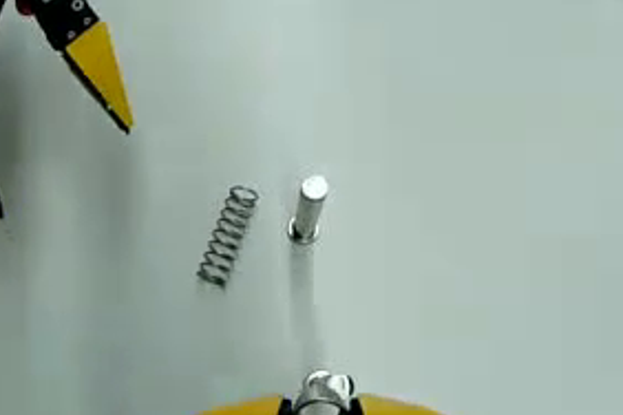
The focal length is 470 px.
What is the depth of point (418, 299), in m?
0.239
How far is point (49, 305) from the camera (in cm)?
21.1
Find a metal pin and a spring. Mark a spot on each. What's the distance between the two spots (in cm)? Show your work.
Metal pin: at (317, 186), depth ≈ 19.6 cm
Spring: at (222, 250), depth ≈ 23.6 cm
Difference in the image plane ≈ 6.0 cm
Depth difference = 23.6 - 19.6 = 4.0 cm
Total distance = sqrt(difference in the image plane^2 + depth difference^2) = sqrt(6.0^2 + 4.0^2) = 7.2 cm
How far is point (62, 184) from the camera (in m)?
0.240
